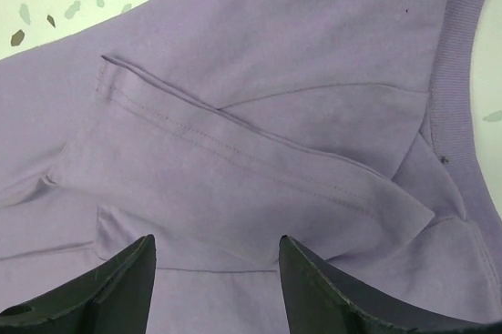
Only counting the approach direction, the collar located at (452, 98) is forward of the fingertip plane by 2.7 in.
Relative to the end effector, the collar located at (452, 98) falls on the right.
